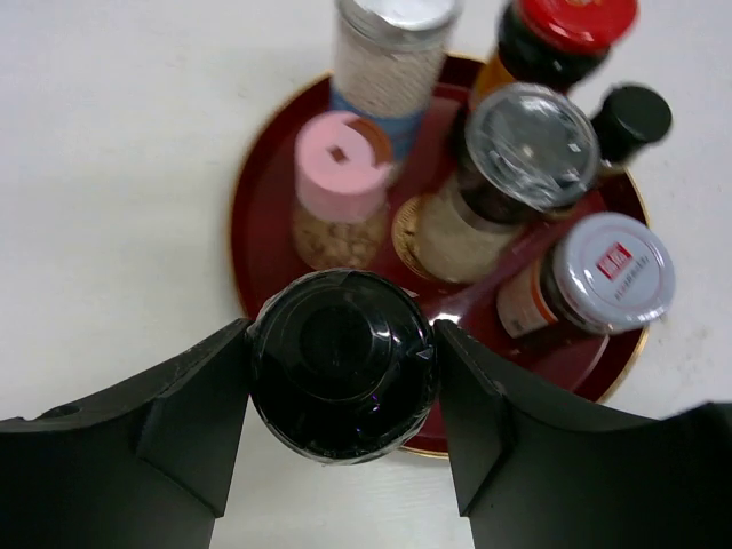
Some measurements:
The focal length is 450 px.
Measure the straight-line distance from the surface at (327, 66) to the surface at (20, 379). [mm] about 318 mm
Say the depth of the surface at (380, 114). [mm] about 247 mm
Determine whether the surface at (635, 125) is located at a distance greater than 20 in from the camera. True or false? false
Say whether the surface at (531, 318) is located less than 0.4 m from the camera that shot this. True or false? true
